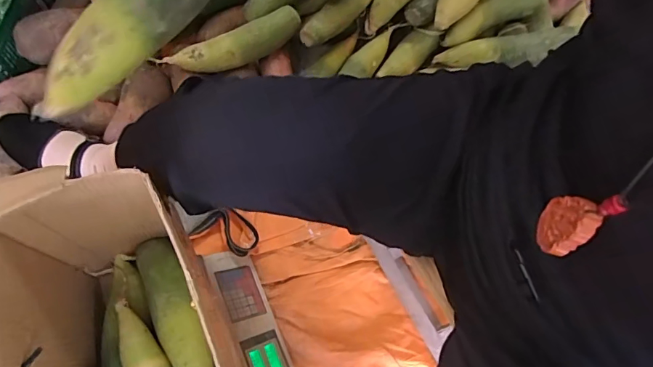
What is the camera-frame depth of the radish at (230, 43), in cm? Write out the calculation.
Edge pixels: (169, 65), (297, 11)
True span parallel to the image plane ≈ 23.1 cm
Span in the image = √((297 - 169)² + (65 - 11)²) = 139 px
Focal length ≈ 440 px
Distance = focal length × true span / span in the image = 440 × 23.1 / 139 = 73.1 cm
